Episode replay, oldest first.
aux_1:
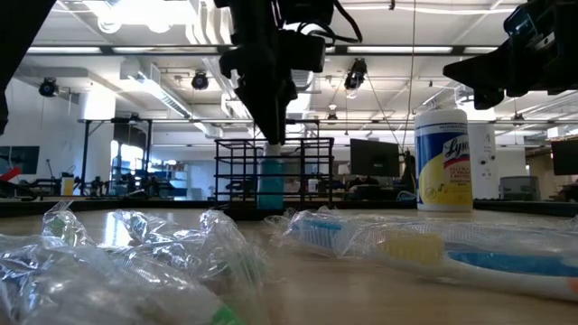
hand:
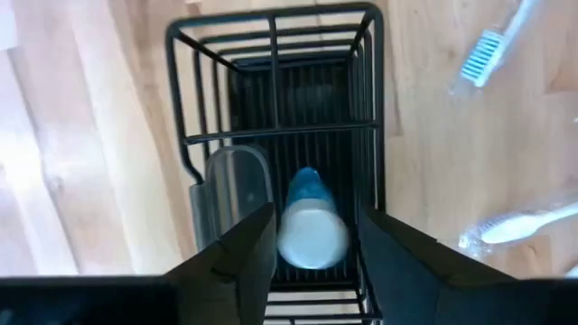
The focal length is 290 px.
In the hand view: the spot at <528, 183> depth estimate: 18.8 centimetres
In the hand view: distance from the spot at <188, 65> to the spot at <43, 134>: 12.5 centimetres
